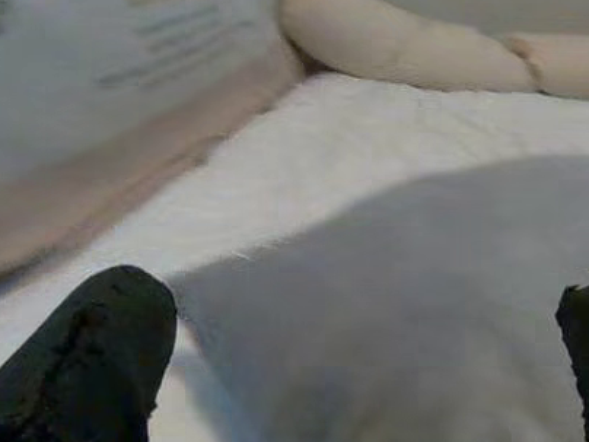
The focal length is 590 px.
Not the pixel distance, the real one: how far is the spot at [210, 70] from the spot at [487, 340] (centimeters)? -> The Euclidean distance from the spot at [210, 70] to the spot at [487, 340] measures 66.9cm.
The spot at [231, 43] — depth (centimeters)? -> The spot at [231, 43] appears at a camera distance of 89.3cm.
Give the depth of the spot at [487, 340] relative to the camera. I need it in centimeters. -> From where the picture was taken, the spot at [487, 340] is about 25.4cm away.
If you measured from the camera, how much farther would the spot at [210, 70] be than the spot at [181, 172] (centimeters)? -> Relative to the camera, the spot at [210, 70] is deeper than the spot at [181, 172] by 11.7cm.
